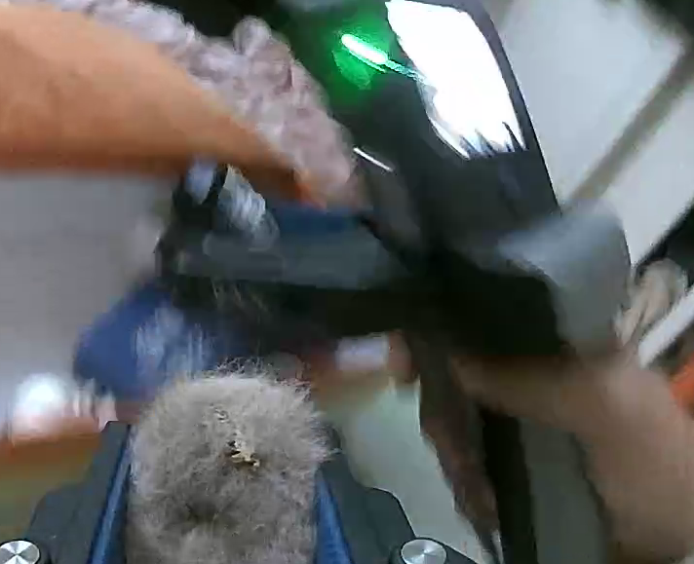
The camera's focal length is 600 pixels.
Operator: Is the spot at pixel (692, 273) less than 220 cm out from the lens? Answer yes or no.
Robot: yes
Operator: Find the grey fluffy ball. Give the pixel, then the depth in centimeters.
Robot: (228, 515), 10.5 cm
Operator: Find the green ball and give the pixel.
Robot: I can't tell, because I don't see any green ball.
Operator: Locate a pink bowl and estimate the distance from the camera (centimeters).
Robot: I don't see a pink bowl.
